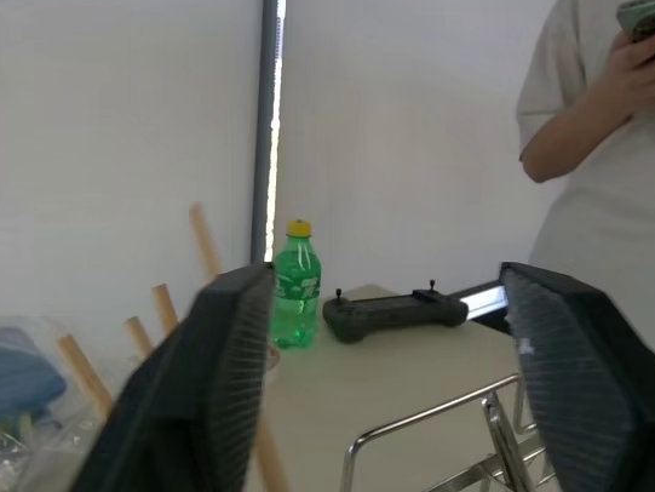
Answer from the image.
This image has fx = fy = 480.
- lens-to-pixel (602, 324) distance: 2.8 in
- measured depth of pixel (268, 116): 36.1 in
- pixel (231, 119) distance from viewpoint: 34.4 in
